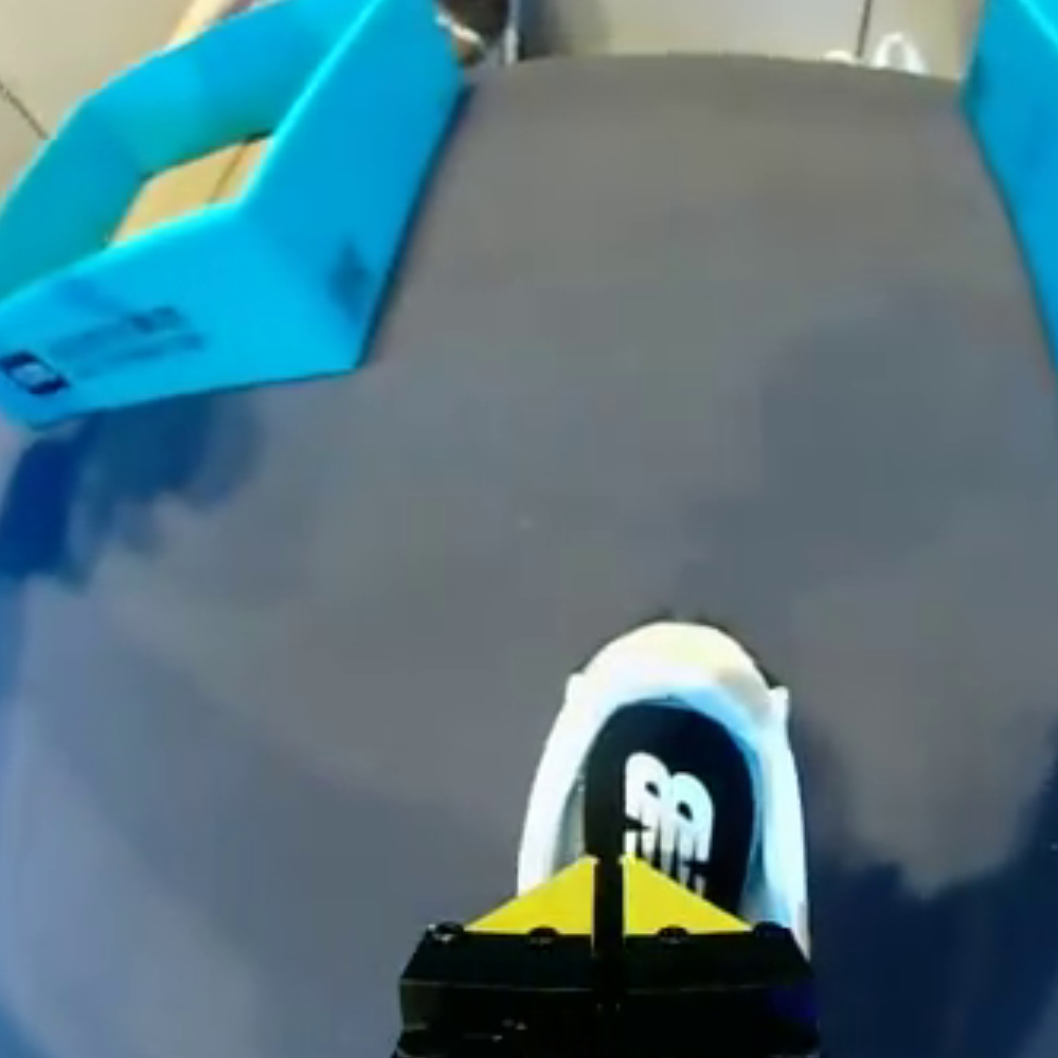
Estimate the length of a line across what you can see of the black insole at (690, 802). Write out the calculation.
Actual size ≈ 5.4 cm
Edge pixels: (590, 761), (754, 829)
Size in pixels = √((754 − 590)² + (829 − 761)²) = 178 px
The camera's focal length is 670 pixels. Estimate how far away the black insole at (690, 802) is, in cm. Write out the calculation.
Depth = focal length × actual size / size in pixels = 670 × 5.4 / 178 = 20.3 cm
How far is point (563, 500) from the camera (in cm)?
31.9
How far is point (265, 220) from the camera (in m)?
0.237
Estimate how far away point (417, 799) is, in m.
0.293
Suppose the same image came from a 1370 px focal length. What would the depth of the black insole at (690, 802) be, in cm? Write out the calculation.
Depth = focal length × actual size / size in pixels = 1370 × 5.4 / 178 = 41.6 cm
